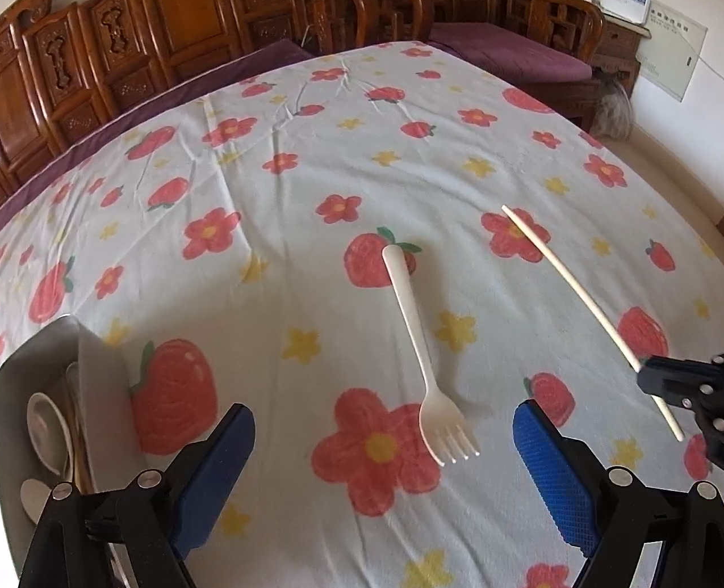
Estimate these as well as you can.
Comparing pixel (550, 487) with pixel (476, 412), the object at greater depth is pixel (476, 412).
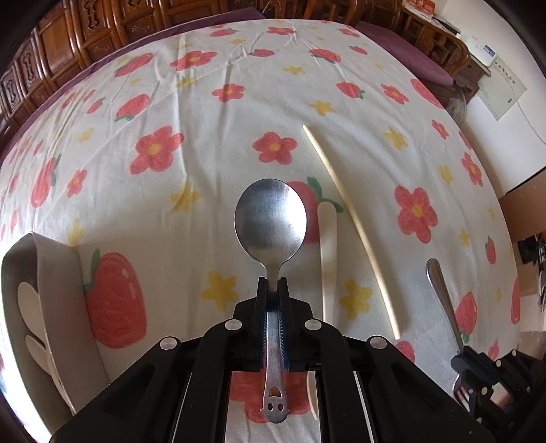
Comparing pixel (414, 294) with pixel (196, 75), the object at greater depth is pixel (196, 75).
